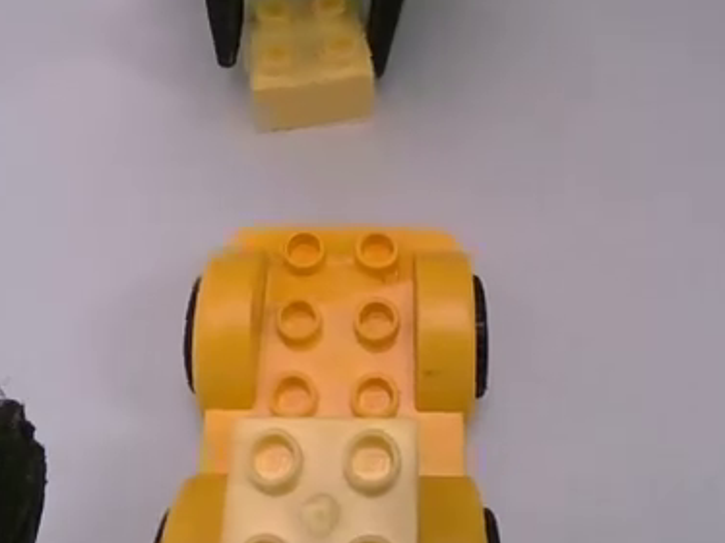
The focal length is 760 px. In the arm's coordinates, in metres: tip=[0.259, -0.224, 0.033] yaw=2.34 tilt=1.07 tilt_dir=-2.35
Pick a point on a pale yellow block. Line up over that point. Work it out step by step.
Pale yellow block: at (316, 536)
Where the gripper would land: (409, 504)
Gap right in the picture ≈ -0.015 m
Gap up in the picture ≈ -0.005 m
Picture right, in the arm's axes = (cos(yaw), sin(yaw)) = (cos(2.34), sin(2.34)) = (-0.696, 0.718)
Picture up, in the arm's axes = (-sin(yaw), cos(yaw)) = (-0.718, -0.696)
Move = gap right · picture right + gap up · picture up = -0.015 · (-0.696, 0.718) + (-0.005) · (-0.718, -0.696) = (0.014, -0.007) m
Goal = tip + move = (0.259, -0.224) + (0.014, -0.007) = (0.273, -0.231) m
Distance to move = √(0.014² + (-0.007)²) = 0.016 m
Lined up already (within 0.02 m)? 0.016 < 0.02, so yes
